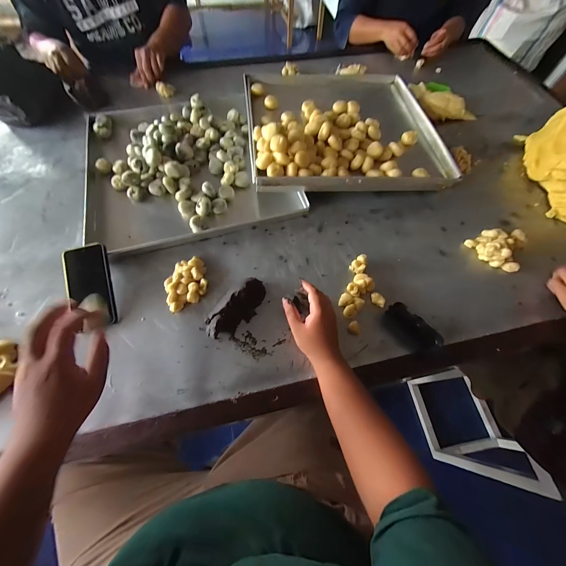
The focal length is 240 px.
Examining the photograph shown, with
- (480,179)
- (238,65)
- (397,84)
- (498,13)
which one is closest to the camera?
(480,179)

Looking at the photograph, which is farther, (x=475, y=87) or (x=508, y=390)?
(x=475, y=87)

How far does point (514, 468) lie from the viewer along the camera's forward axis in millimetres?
899

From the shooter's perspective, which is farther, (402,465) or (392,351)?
(392,351)

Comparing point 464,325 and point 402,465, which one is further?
point 464,325

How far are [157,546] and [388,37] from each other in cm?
144.1

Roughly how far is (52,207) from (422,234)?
0.886 m

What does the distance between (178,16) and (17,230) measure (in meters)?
0.875

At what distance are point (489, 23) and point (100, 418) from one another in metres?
2.637

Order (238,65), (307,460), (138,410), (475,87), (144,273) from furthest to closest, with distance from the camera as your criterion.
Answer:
(475,87) → (238,65) → (144,273) → (307,460) → (138,410)

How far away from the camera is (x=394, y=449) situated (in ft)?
1.084

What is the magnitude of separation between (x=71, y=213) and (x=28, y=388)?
0.472 metres

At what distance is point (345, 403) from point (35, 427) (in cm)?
38.4

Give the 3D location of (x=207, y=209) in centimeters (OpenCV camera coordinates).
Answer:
(-17.7, -17.2, 57.0)

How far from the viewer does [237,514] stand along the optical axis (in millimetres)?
314

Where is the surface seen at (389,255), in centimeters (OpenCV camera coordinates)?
(24.1, -6.2, 55.2)

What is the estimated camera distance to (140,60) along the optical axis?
2.526ft

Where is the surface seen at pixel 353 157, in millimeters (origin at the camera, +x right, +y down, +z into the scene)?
(172, -308, 599)

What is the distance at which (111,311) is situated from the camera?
473mm

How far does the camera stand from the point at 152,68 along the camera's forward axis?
0.781 m

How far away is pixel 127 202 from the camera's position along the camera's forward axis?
61.4 cm

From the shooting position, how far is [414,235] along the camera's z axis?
586 mm

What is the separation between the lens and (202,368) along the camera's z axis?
446 millimetres
